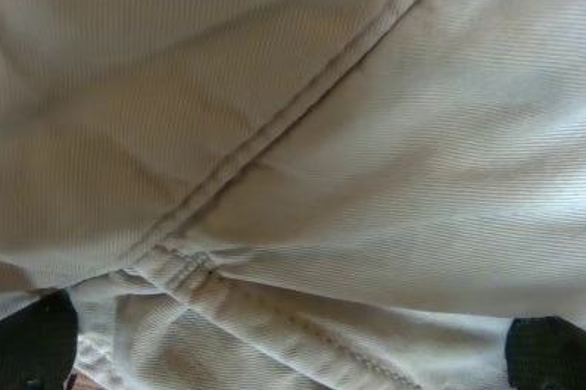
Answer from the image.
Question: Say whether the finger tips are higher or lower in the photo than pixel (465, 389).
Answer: higher

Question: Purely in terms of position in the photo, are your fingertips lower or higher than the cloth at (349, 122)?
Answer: lower

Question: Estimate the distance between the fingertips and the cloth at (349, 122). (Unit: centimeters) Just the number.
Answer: 4.5

